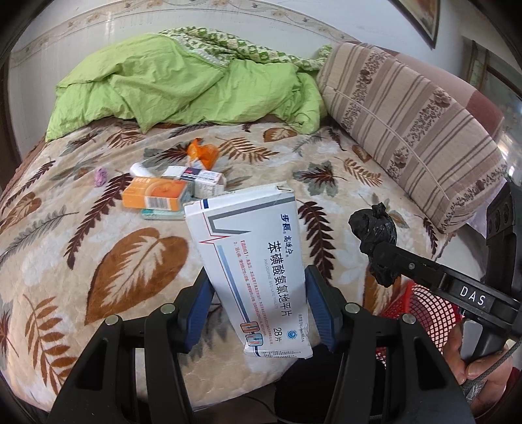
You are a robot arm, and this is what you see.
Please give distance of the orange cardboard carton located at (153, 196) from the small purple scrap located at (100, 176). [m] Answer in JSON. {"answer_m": 0.167}
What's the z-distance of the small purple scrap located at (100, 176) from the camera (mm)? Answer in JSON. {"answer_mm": 297}
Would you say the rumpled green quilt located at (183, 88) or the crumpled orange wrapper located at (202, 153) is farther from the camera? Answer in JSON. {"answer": "rumpled green quilt"}
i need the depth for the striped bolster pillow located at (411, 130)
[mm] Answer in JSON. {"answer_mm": 433}
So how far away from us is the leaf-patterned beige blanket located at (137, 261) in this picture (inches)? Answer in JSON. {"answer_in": 8.9}
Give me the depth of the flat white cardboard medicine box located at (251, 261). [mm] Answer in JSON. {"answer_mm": 94}
